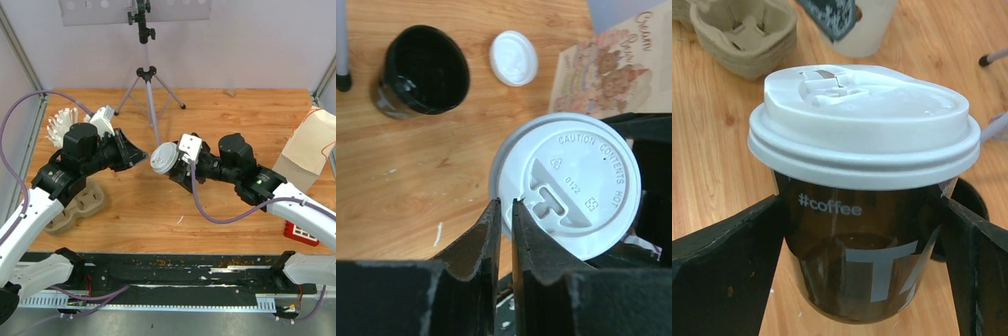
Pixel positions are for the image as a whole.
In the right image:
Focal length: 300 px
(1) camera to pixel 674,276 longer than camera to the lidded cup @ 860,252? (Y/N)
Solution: N.
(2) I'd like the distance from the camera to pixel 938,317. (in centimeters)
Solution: 36.2 cm.
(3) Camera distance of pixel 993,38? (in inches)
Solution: 22.0 in.
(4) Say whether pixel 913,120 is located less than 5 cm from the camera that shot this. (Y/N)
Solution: N.
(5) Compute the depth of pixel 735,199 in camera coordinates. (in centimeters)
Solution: 37.1 cm.
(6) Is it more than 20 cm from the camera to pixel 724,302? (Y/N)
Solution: N.
